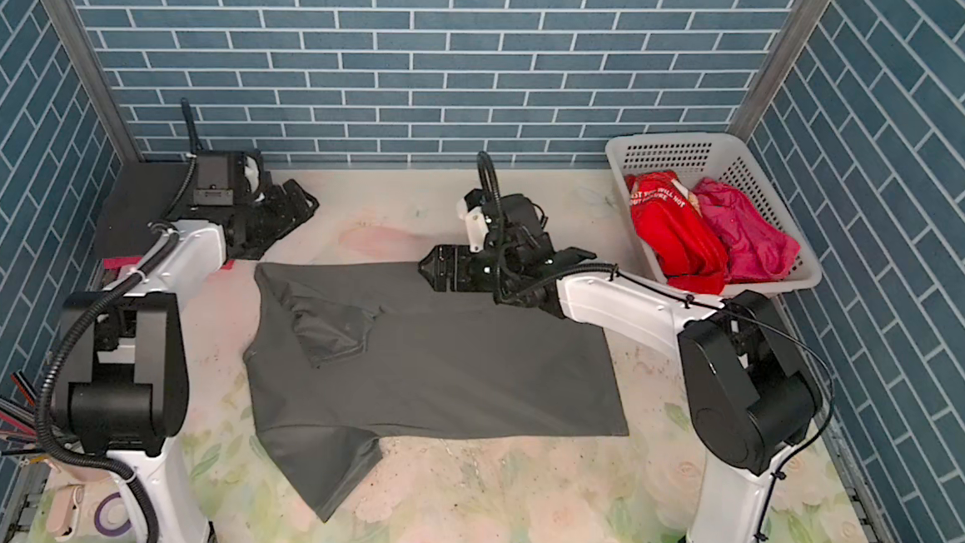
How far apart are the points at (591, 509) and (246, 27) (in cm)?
90.6
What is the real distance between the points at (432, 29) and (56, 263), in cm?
72.3
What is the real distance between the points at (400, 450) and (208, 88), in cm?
71.3
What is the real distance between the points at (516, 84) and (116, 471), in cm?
87.9
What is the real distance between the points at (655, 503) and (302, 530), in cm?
47.9
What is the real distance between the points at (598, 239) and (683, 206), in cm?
18.8
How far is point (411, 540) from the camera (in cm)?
80.4
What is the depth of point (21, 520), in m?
0.84
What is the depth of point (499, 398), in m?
0.93
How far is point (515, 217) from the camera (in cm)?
73.9
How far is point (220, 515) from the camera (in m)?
0.82
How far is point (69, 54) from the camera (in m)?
1.03
